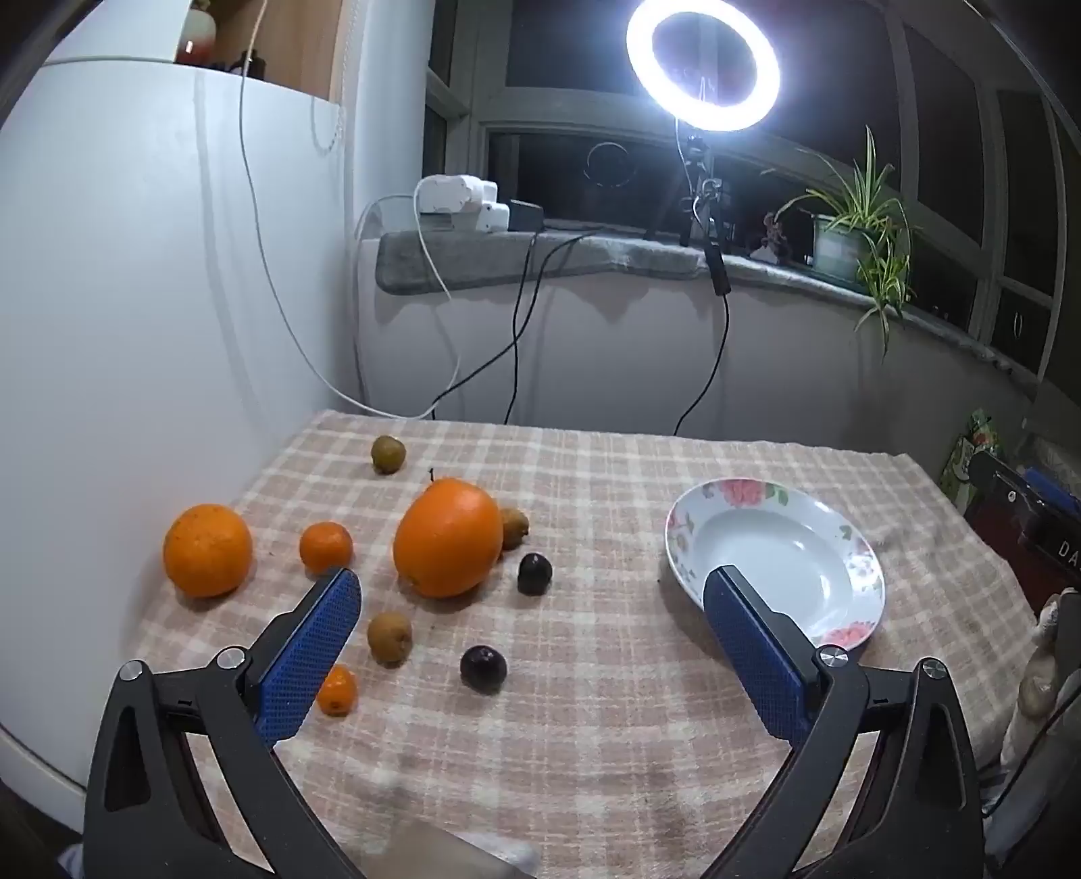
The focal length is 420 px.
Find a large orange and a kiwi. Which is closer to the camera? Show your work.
Large orange: at (448, 541), depth: about 22.7 cm
Kiwi: at (388, 630), depth: about 19.7 cm
Compare the depths: 19.7 < 22.7
Answer: kiwi
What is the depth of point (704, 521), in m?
0.289
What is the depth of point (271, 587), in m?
0.234
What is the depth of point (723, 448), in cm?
42.1
